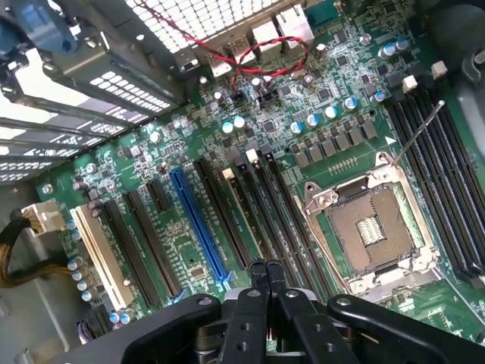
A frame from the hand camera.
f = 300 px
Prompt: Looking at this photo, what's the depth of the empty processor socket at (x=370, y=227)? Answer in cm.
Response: 22.1 cm or so.

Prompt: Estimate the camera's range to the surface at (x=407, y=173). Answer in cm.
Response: Close to 21.6 cm.

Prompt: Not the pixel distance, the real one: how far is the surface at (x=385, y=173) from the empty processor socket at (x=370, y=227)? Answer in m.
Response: roughly 0.042 m

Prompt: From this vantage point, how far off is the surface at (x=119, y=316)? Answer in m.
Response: About 0.237 m.

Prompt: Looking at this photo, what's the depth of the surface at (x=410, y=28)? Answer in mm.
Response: It's about 209 mm away.

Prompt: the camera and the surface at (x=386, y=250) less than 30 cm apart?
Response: yes

